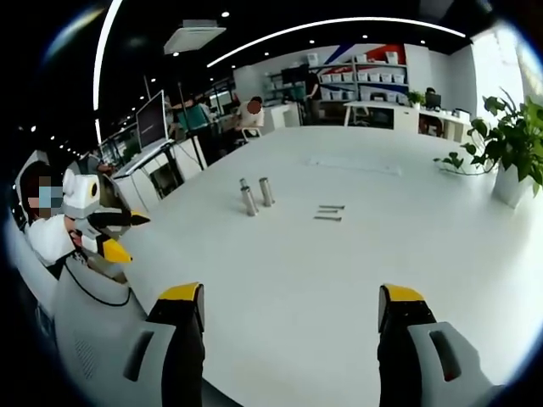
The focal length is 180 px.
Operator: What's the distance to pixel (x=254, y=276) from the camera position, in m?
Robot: 0.258 m
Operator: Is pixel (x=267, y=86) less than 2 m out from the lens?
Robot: no
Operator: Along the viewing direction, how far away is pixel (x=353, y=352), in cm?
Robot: 14.1 cm
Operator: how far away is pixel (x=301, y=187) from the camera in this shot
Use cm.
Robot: 44.7 cm
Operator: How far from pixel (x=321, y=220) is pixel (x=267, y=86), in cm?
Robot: 599.3 cm
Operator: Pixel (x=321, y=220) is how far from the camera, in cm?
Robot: 33.5 cm
